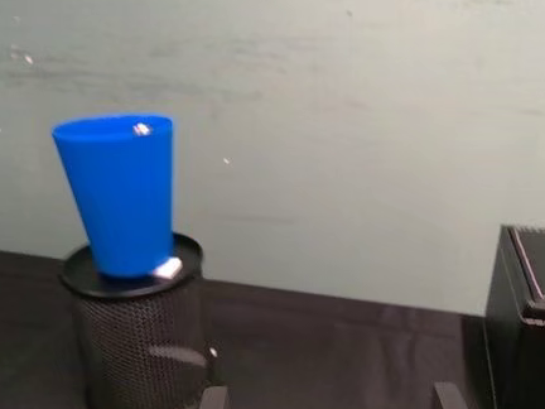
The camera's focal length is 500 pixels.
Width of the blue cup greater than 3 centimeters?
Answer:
Yes
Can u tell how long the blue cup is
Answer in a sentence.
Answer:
In the real world, the longest dimension of the blue cup is about 9.3 centimeters.
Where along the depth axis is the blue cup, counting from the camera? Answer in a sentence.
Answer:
The depth of the blue cup is 24.0 centimeters.
